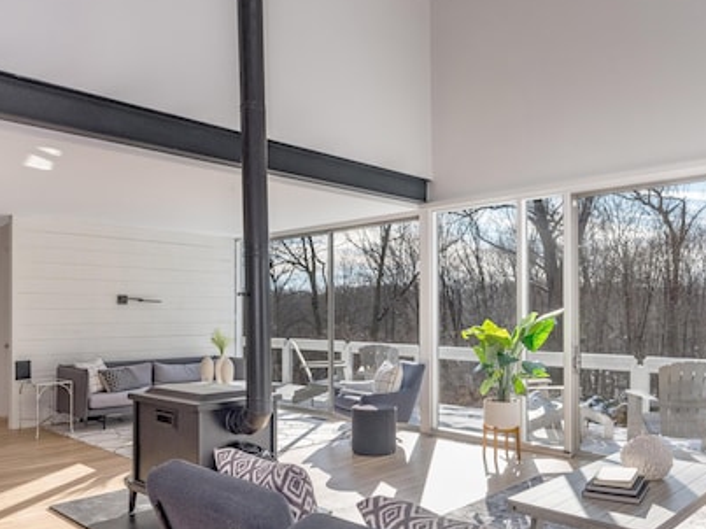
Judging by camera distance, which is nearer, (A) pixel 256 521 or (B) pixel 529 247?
(A) pixel 256 521

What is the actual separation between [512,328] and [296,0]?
3583mm

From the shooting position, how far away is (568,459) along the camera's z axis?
17.5ft

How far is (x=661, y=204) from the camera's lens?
5.12 metres

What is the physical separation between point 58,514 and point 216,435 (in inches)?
53.5

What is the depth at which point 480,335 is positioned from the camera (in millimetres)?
5594

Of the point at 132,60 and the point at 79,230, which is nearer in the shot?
the point at 132,60

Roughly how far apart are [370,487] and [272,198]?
3.38 metres

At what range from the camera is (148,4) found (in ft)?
14.1

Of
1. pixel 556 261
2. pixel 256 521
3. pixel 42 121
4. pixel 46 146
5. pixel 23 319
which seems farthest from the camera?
pixel 23 319

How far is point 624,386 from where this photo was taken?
204 inches

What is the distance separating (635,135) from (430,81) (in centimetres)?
242

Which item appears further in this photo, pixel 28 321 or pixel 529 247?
pixel 28 321

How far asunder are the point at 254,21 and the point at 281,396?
5581 millimetres

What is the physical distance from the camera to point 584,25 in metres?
5.47

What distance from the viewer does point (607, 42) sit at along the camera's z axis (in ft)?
17.4

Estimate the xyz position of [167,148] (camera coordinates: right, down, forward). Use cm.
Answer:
(-129, -80, 443)

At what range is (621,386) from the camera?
5.19 metres

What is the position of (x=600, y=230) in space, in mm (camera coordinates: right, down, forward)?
(2238, -302, 5476)

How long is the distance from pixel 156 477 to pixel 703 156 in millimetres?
4500

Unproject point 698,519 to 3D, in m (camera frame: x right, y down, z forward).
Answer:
(2.20, 1.62, 3.69)

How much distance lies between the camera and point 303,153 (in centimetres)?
538

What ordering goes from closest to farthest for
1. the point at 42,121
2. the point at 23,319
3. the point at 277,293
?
1. the point at 42,121
2. the point at 23,319
3. the point at 277,293
